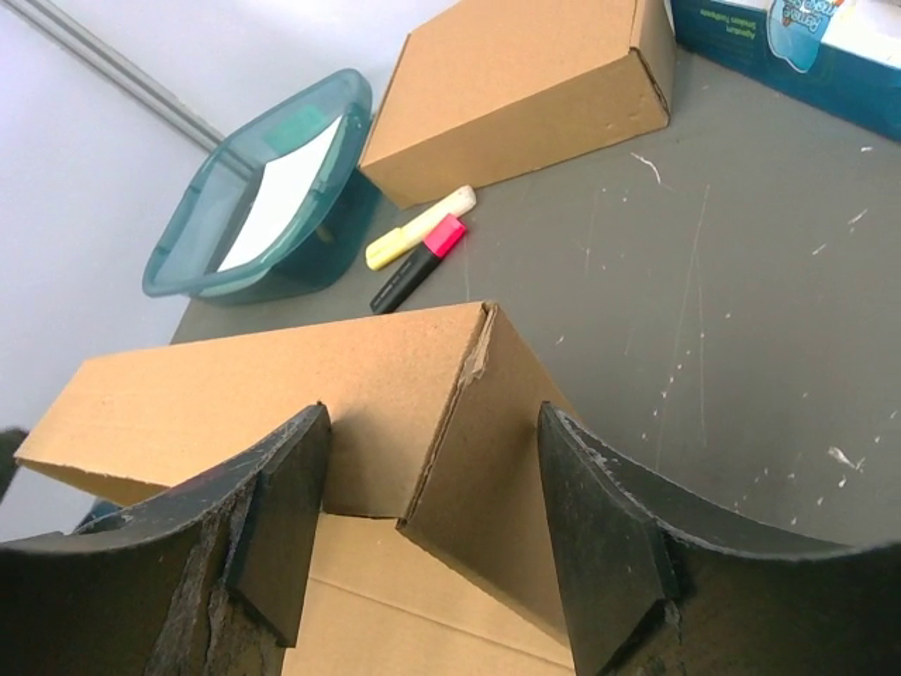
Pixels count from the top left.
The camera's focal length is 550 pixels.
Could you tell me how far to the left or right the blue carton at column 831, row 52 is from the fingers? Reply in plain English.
The lateral shift required before the jaws line up with the blue carton is 198 millimetres right.
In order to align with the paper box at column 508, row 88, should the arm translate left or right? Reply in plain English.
With the gripper as reference, the paper box at column 508, row 88 sits to the right.
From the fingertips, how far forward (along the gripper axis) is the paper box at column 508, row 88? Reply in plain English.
The forward distance from the fingertips along the gripper's pointing direction to the paper box at column 508, row 88 is 320 millimetres.
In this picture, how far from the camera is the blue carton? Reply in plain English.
From where the picture was taken, the blue carton is about 277 millimetres away.
